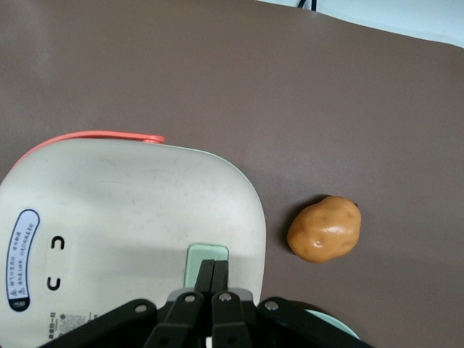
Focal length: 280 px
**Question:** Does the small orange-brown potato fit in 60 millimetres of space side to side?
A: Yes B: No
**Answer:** B

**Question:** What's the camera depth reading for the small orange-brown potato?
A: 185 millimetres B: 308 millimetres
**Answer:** B

